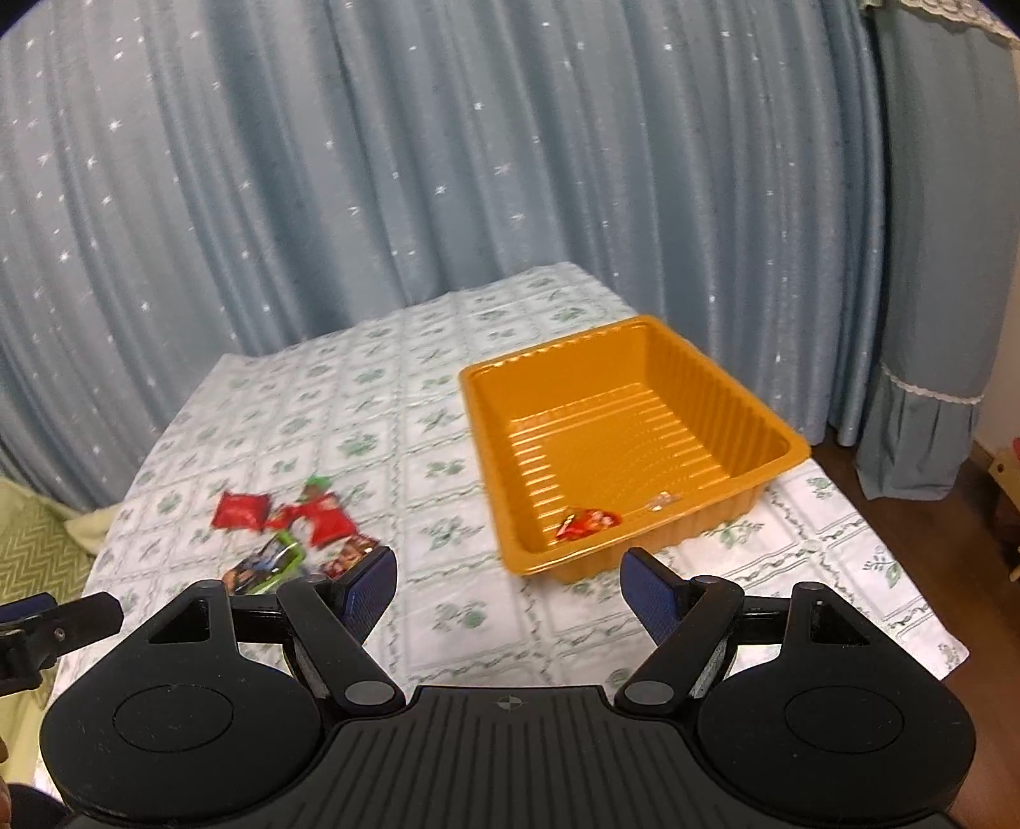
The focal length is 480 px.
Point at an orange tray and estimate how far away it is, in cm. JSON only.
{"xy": [614, 416], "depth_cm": 46.6}
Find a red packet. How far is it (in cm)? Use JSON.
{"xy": [575, 525], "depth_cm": 34.4}
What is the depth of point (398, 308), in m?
0.911
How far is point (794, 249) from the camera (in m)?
1.015
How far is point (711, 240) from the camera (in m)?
0.895
